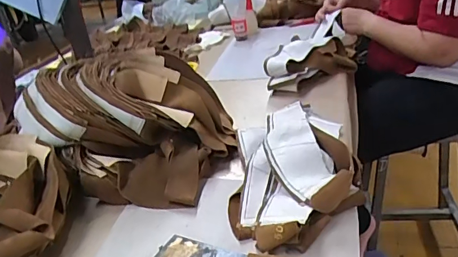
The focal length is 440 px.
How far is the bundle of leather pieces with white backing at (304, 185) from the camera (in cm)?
73.6
